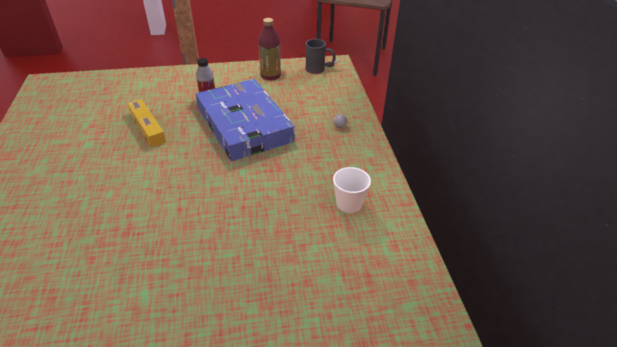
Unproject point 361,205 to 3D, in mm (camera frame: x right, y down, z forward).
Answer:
(127, 76, 1094)

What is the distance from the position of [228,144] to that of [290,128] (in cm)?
17.4

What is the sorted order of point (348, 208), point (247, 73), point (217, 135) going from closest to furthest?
point (348, 208) < point (217, 135) < point (247, 73)

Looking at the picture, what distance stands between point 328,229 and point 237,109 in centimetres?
47.3

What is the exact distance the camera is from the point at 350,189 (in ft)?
3.67

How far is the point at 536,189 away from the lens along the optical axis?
3.018 feet

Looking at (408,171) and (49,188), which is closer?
(49,188)

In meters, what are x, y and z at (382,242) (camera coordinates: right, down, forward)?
(0.165, 0.154, 1.023)

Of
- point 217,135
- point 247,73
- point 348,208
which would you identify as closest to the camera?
point 348,208

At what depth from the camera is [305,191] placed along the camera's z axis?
1139 mm

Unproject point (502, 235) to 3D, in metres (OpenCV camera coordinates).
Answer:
(0.449, 0.143, 1.062)

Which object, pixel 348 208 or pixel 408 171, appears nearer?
pixel 348 208

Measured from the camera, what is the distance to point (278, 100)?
56.79 inches

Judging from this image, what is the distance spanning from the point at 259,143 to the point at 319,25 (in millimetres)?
1802

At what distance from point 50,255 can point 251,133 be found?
545 mm

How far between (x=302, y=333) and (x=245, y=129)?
587 mm

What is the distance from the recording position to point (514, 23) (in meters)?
0.94

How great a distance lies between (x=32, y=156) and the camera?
1222 mm

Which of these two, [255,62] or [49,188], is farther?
[255,62]

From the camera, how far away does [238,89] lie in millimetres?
1384

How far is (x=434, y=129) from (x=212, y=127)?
0.66 m

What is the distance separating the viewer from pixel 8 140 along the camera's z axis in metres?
1.27

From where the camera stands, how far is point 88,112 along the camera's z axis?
1.38 meters
